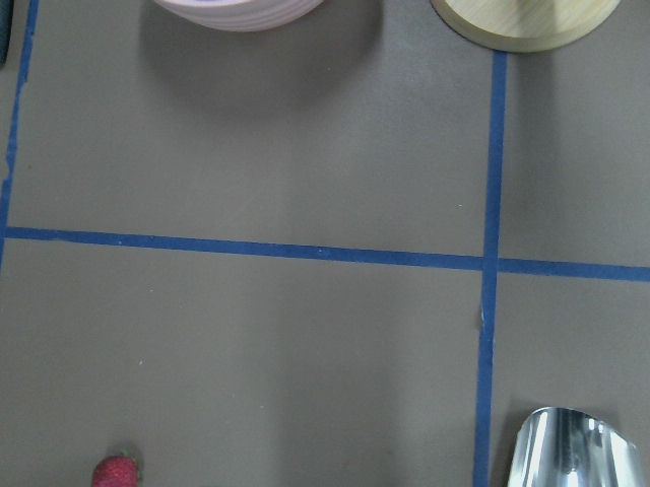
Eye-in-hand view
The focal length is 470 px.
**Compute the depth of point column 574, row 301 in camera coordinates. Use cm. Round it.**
33 cm

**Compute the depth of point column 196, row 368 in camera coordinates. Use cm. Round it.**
36 cm

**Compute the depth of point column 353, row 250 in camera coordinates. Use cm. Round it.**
35 cm

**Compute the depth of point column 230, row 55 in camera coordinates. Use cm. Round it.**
38 cm

